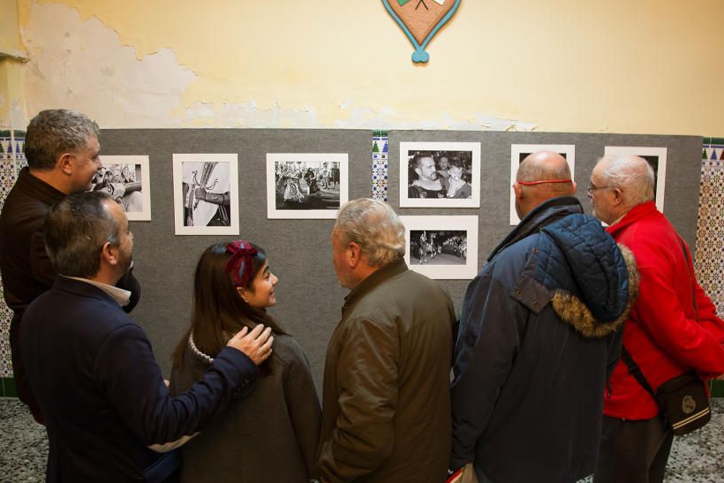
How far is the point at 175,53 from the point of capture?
3912 millimetres

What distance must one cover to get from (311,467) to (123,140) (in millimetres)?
3095

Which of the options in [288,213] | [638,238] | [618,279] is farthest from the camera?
[288,213]

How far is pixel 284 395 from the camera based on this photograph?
5.22 feet

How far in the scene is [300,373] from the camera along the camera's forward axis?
1603 mm

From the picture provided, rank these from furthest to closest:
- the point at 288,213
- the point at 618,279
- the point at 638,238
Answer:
the point at 288,213
the point at 638,238
the point at 618,279

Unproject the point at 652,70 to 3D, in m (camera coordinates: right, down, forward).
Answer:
(2.29, -1.35, 3.88)

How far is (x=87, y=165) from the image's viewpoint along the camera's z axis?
7.15 ft

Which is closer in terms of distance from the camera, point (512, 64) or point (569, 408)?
point (569, 408)

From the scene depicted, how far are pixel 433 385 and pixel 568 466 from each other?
567mm

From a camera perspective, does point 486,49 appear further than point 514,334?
Yes

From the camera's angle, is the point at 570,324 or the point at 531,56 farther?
the point at 531,56

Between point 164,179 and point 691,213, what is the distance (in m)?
4.06

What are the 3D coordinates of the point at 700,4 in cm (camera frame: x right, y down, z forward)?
(265, -185, 384)

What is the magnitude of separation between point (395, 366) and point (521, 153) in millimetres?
2735

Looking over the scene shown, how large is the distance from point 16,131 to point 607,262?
4329mm

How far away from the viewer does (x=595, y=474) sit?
206 centimetres

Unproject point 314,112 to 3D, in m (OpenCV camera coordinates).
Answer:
(-0.36, -1.00, 3.94)

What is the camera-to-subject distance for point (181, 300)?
3.86m

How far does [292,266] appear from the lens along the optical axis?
3838mm

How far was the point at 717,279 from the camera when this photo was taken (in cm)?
402

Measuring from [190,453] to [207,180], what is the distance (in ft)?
8.40

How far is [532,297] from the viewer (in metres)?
1.56
